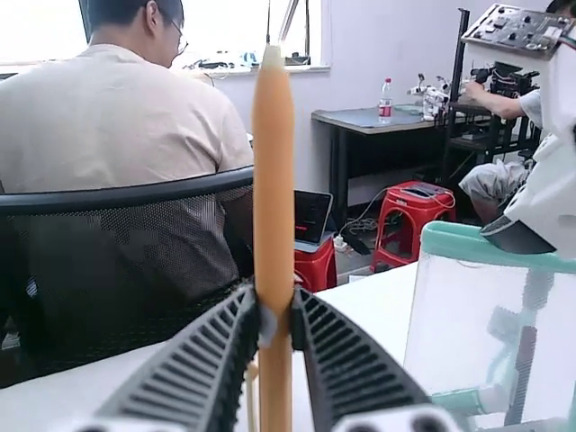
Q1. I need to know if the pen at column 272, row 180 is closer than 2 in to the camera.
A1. No.

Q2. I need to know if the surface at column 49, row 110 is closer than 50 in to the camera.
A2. Yes.

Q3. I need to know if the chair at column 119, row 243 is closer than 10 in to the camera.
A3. No.

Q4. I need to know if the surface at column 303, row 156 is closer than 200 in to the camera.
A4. Yes.

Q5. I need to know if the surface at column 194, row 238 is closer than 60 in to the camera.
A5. Yes.

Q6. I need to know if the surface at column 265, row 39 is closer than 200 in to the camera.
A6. Yes.

